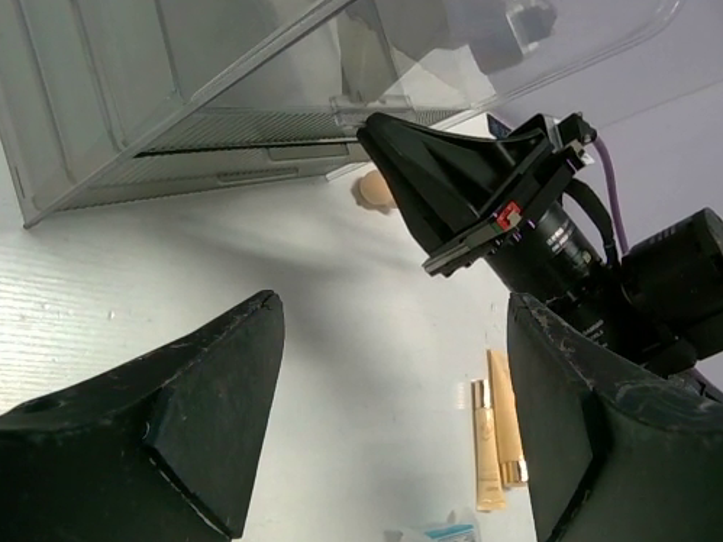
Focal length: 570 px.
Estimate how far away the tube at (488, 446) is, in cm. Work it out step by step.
Physical size ≈ 12.6 cm
Endpoints: (485, 380), (491, 508)
Size in pixels = √((491 - 485)² + (508 - 380)²) = 128 px
Distance = focal length × physical size / size in pixels = 570 × 12.6 / 128 = 56.1 cm
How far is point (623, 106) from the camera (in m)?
0.82
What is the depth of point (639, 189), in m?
0.82
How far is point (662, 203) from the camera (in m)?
0.80
